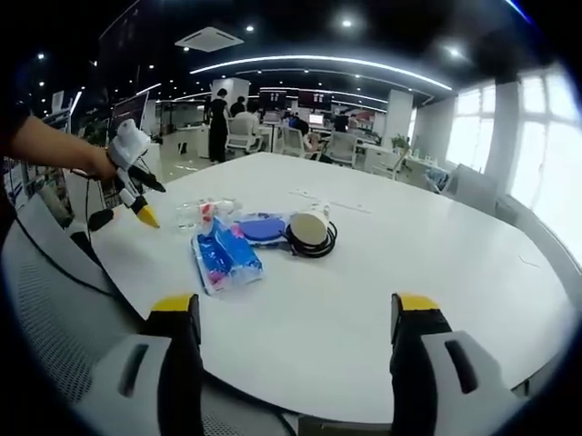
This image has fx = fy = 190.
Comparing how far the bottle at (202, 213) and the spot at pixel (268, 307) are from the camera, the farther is the bottle at (202, 213).
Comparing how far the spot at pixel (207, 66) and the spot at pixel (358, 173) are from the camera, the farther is the spot at pixel (207, 66).
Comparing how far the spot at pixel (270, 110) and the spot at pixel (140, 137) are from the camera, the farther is the spot at pixel (270, 110).
